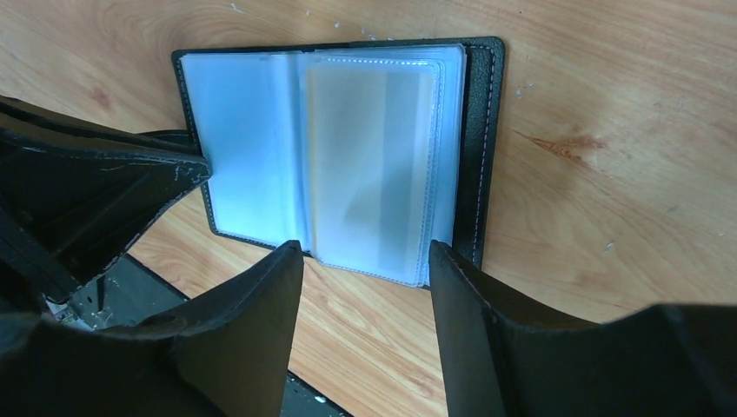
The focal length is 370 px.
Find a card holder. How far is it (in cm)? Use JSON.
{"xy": [339, 132], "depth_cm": 15.6}
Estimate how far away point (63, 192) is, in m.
0.143
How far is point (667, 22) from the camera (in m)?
0.107
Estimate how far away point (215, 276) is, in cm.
24.5
